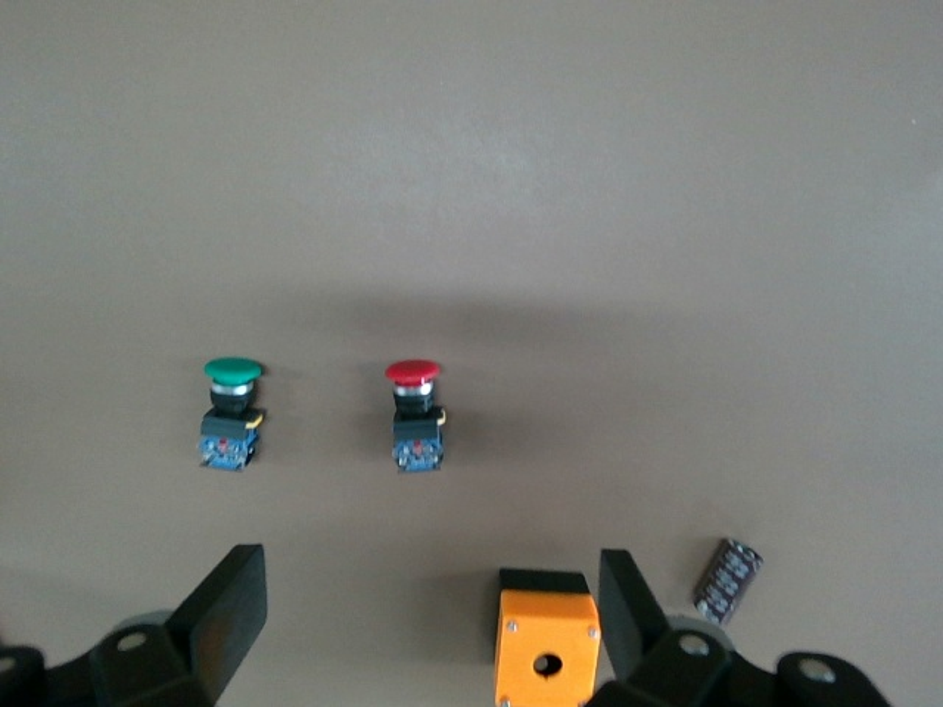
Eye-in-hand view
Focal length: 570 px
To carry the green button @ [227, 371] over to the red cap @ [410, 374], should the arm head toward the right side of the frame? yes
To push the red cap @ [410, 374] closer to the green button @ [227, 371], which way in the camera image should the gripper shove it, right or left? left
